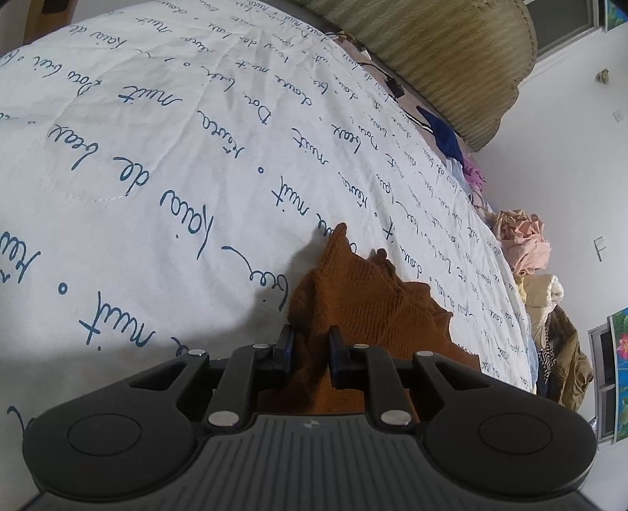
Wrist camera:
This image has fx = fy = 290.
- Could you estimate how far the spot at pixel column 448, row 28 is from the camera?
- 80.5cm
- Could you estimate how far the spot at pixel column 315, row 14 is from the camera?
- 70.7cm
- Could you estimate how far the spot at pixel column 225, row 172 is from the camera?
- 17.4cm
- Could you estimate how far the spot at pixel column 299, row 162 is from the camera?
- 23.2cm
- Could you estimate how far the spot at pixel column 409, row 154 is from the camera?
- 45.0cm
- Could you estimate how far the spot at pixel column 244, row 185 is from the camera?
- 18.4cm
